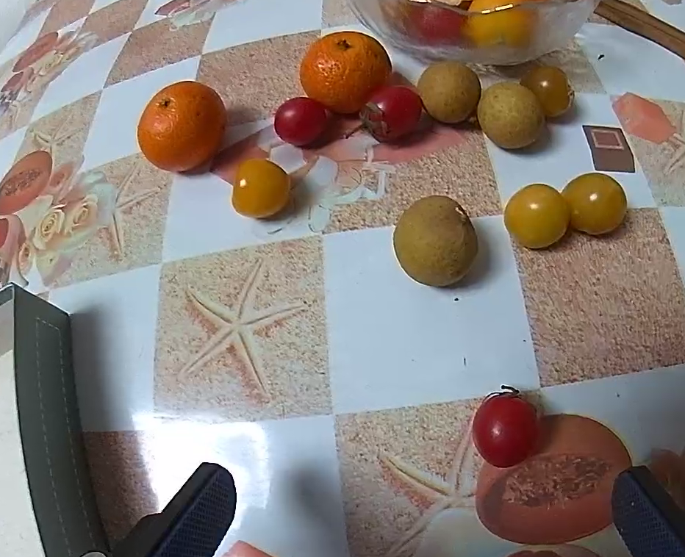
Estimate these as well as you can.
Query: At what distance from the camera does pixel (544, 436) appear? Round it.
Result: It's about 0.12 m away.
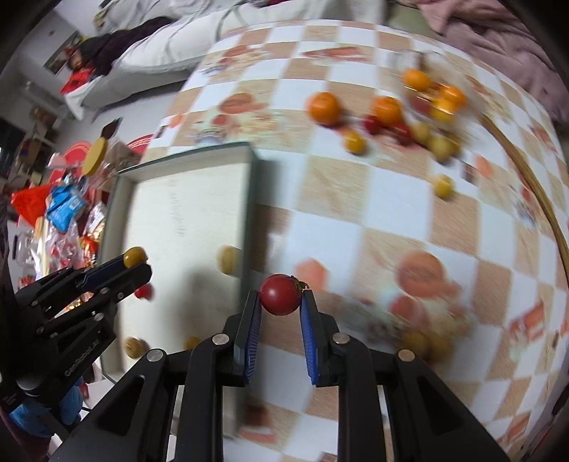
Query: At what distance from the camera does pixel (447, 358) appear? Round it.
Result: It's about 0.14 m away.
